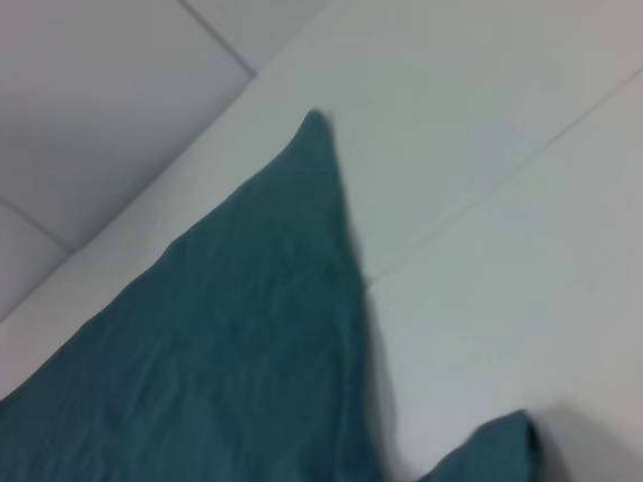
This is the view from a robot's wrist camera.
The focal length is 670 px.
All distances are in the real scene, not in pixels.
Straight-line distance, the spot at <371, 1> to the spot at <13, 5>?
Around 429 mm.

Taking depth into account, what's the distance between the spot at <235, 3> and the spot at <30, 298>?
Around 546 mm.

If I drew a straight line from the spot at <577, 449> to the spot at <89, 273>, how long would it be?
Around 766 mm.

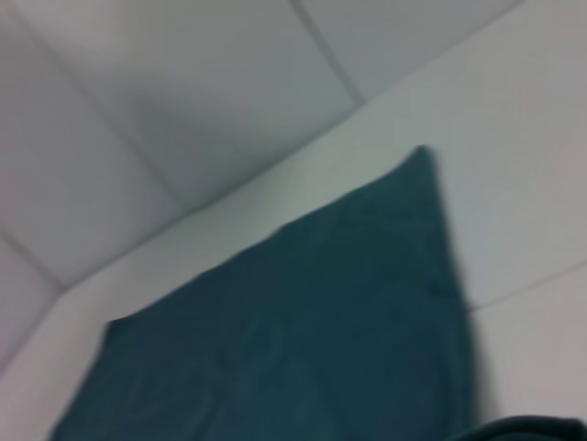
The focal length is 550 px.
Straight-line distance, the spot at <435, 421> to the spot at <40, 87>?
Around 885 mm.

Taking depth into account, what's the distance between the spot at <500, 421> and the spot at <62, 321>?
Around 921 mm.

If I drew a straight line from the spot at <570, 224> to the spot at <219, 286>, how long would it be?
Around 419 mm.

